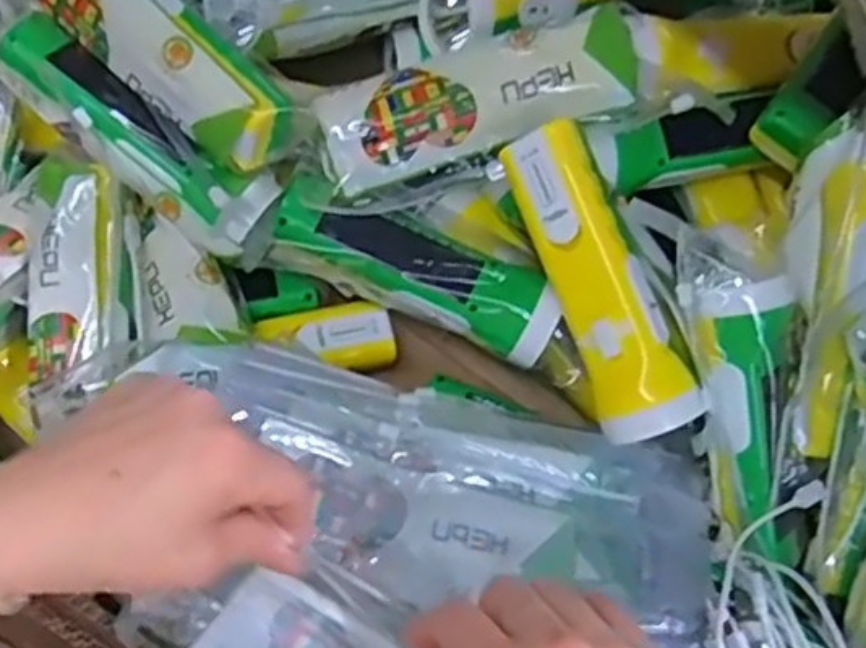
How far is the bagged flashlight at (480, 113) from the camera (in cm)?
49.6
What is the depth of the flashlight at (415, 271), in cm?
51.1
